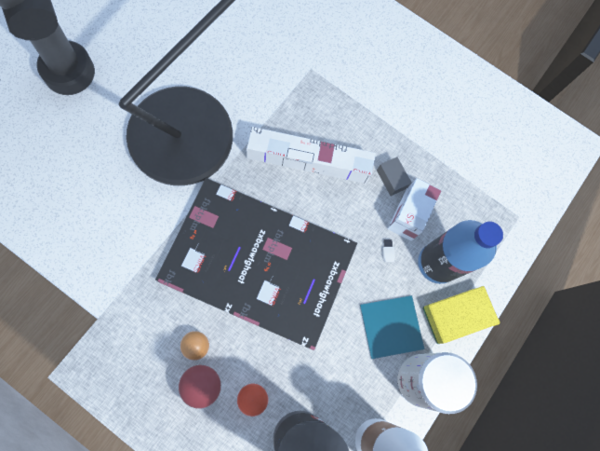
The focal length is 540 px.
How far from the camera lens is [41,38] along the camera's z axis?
712 millimetres

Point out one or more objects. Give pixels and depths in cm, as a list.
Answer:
- sponge (460, 315): 77.7 cm
- ball (199, 387): 69.9 cm
- tile (392, 327): 79.2 cm

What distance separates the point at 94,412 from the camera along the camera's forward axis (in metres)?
0.73

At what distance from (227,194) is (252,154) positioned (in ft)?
0.24

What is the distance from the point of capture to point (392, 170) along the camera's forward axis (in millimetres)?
830

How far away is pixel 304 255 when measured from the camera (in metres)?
0.80

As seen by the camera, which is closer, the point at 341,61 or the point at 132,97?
the point at 132,97

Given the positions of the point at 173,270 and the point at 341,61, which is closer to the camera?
the point at 173,270

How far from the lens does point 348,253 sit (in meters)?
0.80

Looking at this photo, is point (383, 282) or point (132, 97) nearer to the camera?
point (132, 97)

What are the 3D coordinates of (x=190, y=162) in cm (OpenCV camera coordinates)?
(-16.6, -9.5, 81.7)

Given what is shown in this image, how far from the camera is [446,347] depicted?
0.80 metres

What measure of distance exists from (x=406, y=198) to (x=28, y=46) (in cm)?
64.4

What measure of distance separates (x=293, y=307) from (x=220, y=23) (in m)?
0.48

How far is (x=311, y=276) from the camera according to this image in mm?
790

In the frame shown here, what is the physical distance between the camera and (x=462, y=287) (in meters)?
0.82

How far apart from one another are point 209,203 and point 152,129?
0.15 metres

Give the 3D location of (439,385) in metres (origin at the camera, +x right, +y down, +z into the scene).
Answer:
(0.172, 0.197, 0.673)
